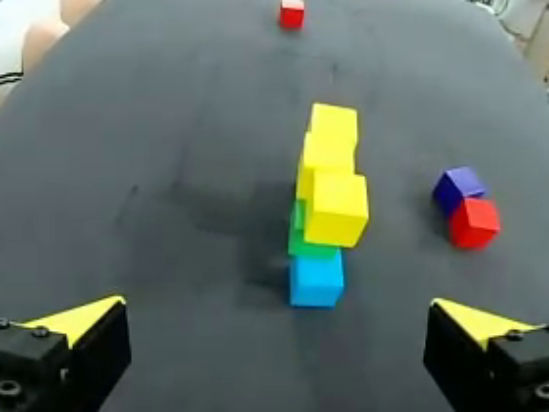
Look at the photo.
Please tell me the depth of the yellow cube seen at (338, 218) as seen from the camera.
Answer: about 21.9 cm
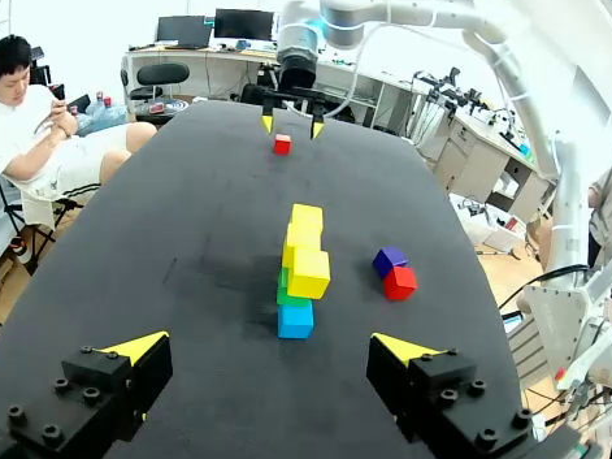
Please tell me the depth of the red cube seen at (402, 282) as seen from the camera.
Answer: about 30.1 cm
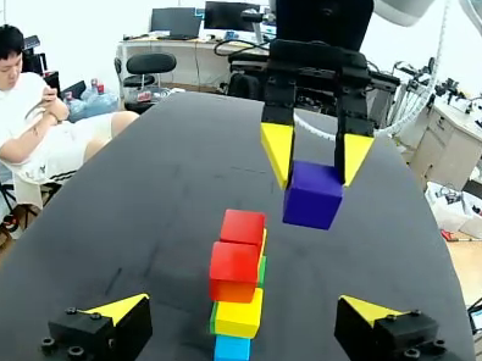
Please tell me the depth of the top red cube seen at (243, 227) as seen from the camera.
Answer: about 18.5 cm
